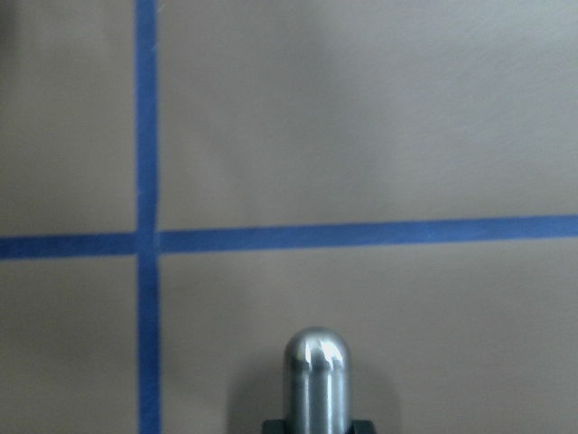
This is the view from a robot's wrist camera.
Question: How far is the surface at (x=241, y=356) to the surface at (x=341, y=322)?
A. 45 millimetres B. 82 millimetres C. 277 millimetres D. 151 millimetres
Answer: A

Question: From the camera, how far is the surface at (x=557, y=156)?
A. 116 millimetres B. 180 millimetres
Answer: B

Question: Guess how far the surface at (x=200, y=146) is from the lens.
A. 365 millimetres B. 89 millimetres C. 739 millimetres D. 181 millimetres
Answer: D

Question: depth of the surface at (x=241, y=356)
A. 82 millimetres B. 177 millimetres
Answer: B

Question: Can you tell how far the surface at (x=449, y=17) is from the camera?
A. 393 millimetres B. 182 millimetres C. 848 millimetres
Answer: B

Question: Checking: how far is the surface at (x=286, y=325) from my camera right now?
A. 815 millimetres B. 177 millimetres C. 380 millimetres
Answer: B

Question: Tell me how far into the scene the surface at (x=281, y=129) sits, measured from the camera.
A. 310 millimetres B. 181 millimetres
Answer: B

